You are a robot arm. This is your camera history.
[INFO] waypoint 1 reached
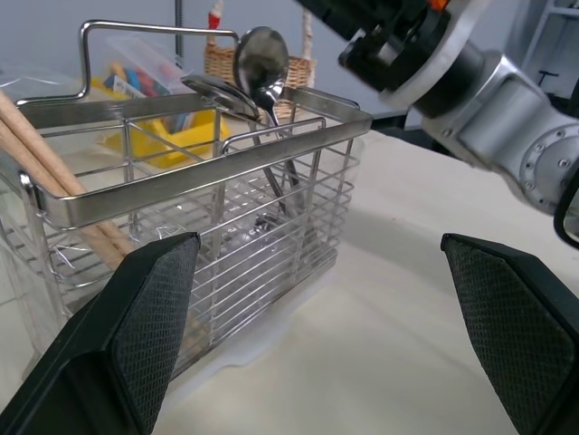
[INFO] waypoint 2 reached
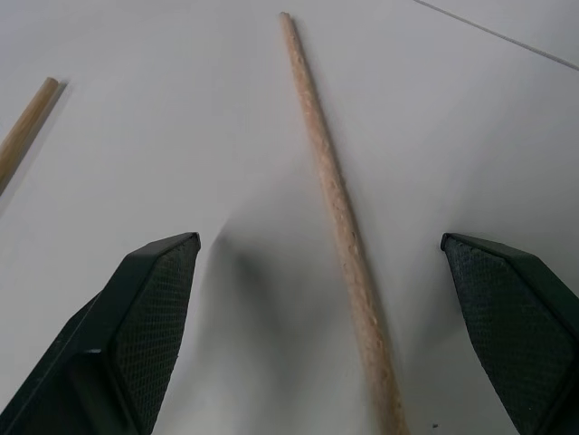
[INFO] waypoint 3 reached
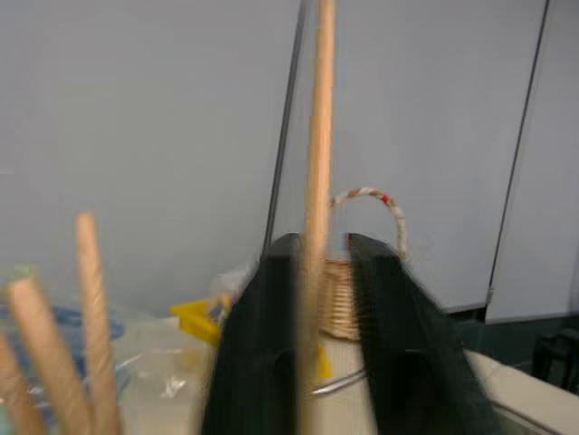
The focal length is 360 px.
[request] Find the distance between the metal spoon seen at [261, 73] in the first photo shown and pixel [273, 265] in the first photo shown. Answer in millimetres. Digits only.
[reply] 127
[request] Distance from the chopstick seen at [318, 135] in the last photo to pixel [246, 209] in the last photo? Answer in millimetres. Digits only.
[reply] 784
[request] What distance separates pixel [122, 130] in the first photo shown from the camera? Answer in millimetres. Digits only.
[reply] 200
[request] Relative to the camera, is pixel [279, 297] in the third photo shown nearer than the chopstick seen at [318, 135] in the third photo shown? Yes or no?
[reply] Yes
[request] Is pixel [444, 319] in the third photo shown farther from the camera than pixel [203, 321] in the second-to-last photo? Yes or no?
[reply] No
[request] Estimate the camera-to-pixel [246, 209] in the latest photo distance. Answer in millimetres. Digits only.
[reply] 881
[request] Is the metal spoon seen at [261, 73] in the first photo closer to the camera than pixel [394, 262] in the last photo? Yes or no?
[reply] No
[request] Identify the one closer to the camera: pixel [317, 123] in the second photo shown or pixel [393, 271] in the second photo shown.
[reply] pixel [393, 271] in the second photo shown
